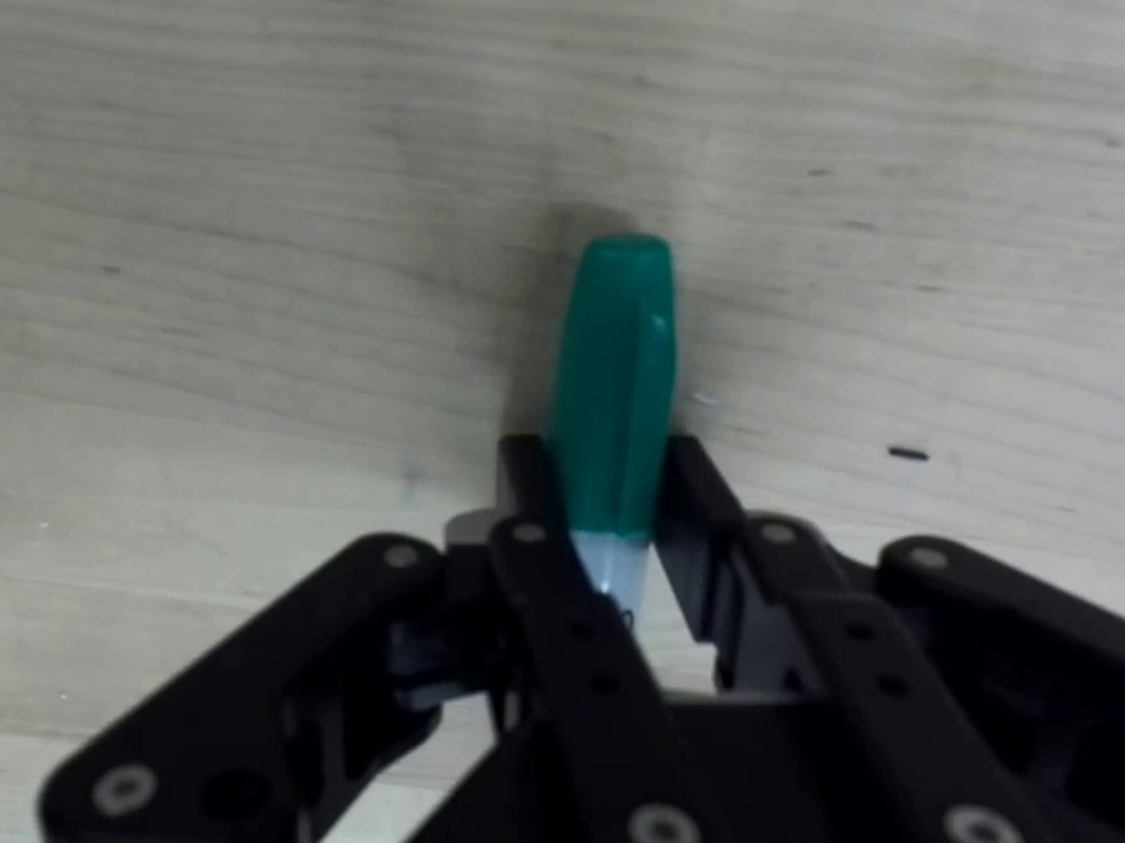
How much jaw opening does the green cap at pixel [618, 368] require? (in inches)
0.8 inches
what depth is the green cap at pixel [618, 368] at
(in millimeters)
148 millimeters
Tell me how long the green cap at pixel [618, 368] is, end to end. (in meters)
0.051 meters
